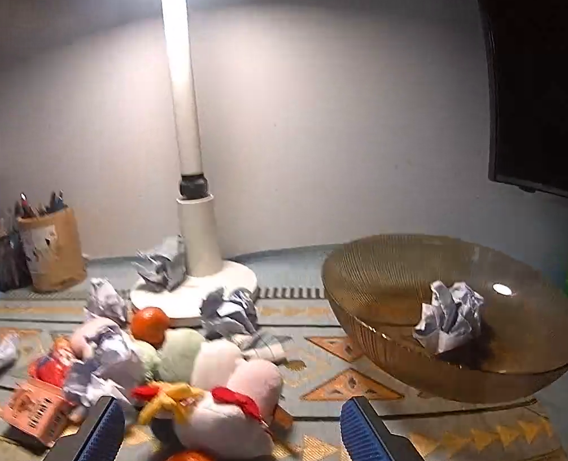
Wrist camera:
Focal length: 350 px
For this photo, is pixel column 256, row 249 or pixel column 210, row 222 closer to the camera?
pixel column 210, row 222
For this photo, is pixel column 285, row 444 or pixel column 503, row 247 closer to the camera?
pixel column 285, row 444
Compute the depth of pixel column 328, row 127 in camera coordinates. [mm] Just the number.
468
